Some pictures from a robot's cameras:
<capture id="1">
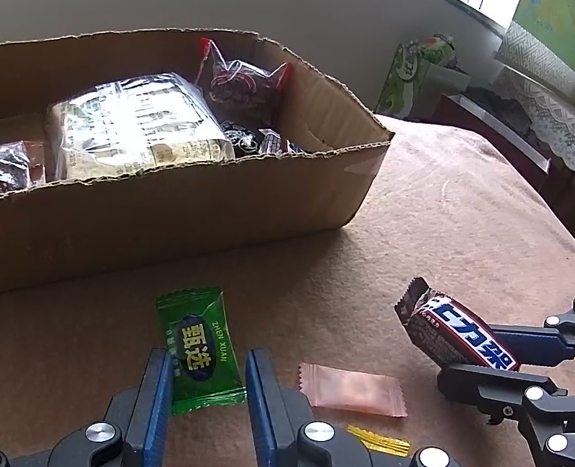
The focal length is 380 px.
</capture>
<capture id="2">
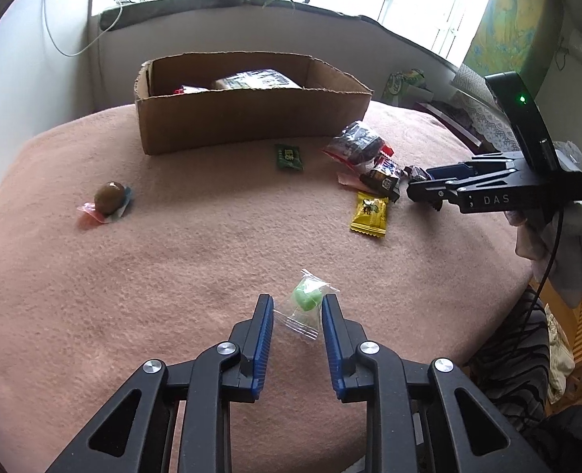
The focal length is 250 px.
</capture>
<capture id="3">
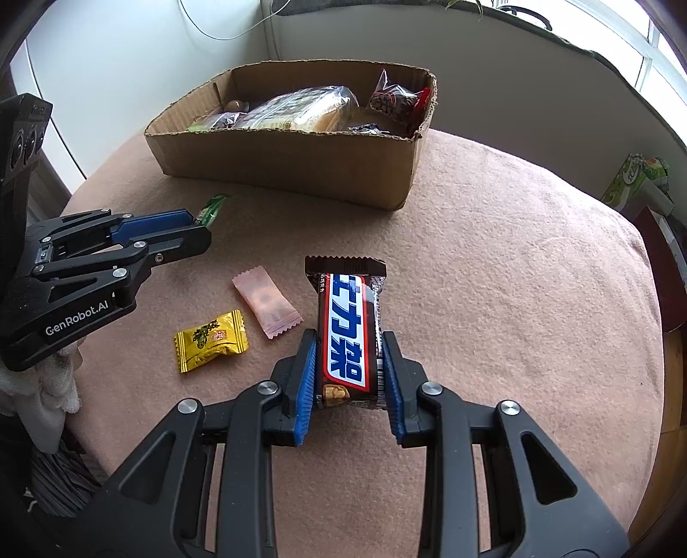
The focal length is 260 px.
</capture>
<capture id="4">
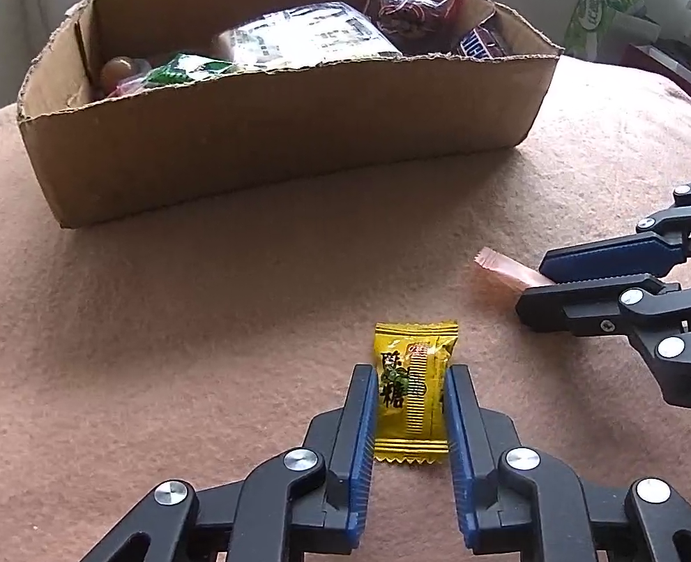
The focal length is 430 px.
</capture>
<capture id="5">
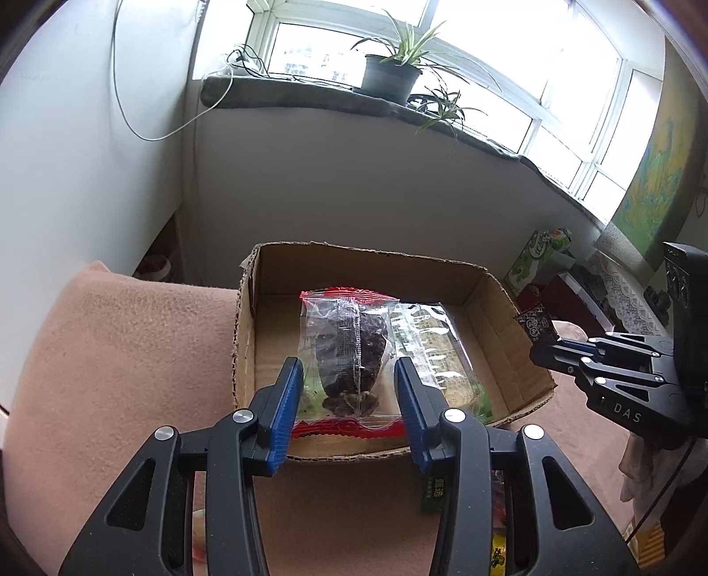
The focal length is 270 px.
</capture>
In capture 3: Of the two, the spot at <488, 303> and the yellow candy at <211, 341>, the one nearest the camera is the yellow candy at <211, 341>.
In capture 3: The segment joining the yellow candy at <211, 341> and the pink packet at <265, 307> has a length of 37 mm.
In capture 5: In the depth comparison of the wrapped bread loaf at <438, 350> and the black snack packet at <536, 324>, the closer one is the black snack packet.
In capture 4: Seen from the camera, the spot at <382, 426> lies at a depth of 125 mm.
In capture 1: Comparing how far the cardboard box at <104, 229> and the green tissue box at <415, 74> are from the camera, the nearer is the cardboard box.
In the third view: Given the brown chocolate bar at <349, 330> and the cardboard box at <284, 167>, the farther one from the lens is the cardboard box.
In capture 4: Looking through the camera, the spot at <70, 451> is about 113 mm away.
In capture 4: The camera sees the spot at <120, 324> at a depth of 144 mm.
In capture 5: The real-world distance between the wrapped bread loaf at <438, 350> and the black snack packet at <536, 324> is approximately 81 mm.
